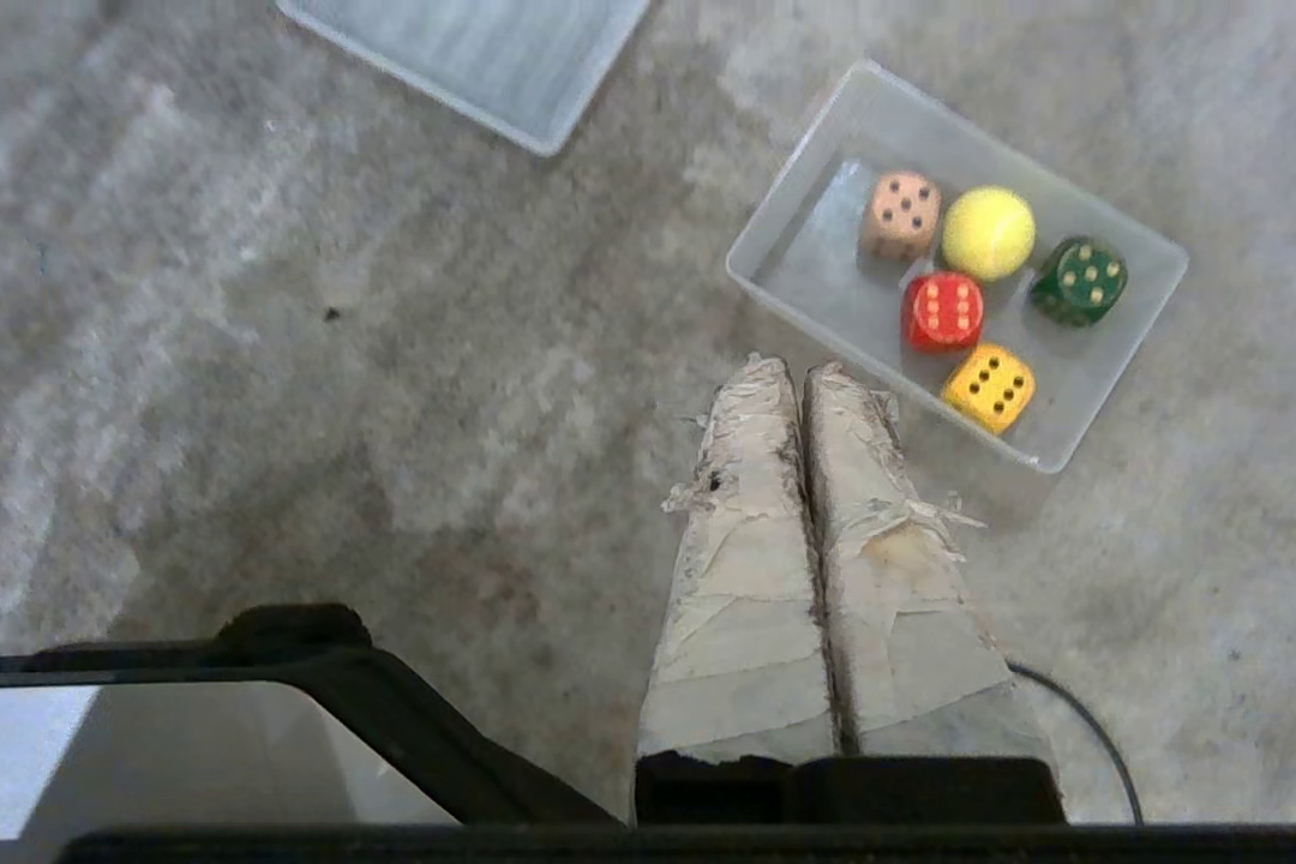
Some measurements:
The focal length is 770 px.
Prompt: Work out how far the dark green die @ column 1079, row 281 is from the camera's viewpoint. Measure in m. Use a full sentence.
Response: Looking through the camera, the dark green die @ column 1079, row 281 is about 0.523 m away.

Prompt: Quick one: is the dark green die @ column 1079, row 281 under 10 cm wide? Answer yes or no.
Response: yes

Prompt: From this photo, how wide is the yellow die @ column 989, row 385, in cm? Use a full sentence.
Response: The estimated width of the yellow die @ column 989, row 385 is 5.3 cm.

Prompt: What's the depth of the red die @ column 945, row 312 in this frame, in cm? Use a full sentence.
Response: The camera sees the red die @ column 945, row 312 at a depth of 52.9 cm.

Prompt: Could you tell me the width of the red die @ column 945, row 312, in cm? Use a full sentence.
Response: The width across the red die @ column 945, row 312 works out to 5.5 cm.

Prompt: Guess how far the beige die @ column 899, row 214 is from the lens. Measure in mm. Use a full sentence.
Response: The beige die @ column 899, row 214 appears at a camera distance of 535 mm.

